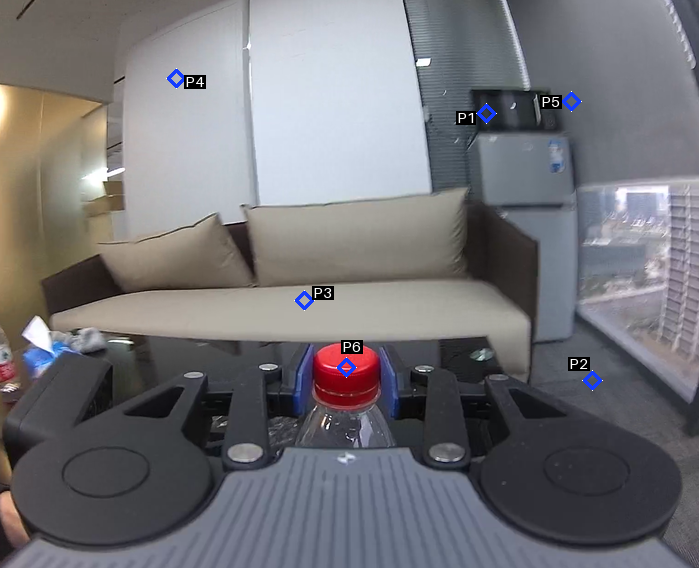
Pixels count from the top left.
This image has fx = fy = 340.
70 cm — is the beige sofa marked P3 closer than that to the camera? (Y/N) N.
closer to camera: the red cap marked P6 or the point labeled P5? The red cap marked P6.
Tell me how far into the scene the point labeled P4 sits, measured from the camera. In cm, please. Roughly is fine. 169 cm.
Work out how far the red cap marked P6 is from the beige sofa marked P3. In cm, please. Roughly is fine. 109 cm.
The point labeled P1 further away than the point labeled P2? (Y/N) Y.
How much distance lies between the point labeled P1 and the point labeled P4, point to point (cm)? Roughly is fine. 187 cm.
